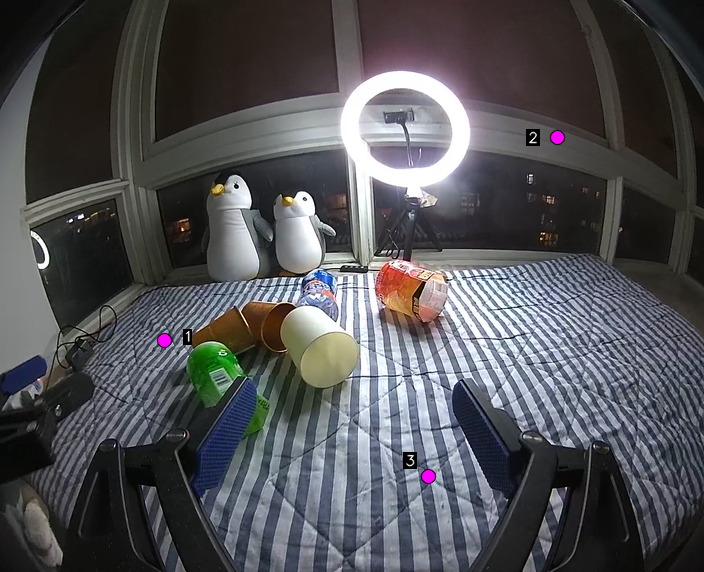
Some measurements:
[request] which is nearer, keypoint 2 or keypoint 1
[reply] keypoint 1
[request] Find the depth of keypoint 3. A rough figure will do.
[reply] 20 centimetres
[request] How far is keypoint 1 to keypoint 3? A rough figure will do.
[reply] 49 centimetres
